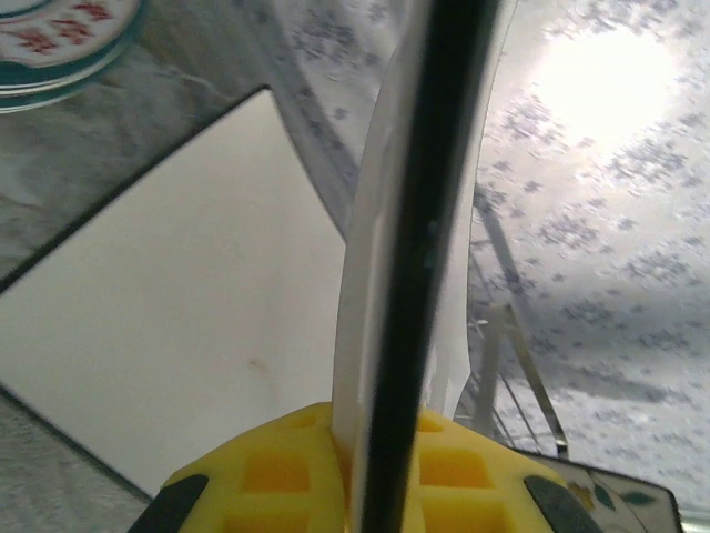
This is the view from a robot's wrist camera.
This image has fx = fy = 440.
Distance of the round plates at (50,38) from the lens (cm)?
approximately 15.9 cm
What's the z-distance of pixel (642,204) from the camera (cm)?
approximately 35.2 cm
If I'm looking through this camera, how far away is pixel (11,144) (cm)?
approximately 17.5 cm
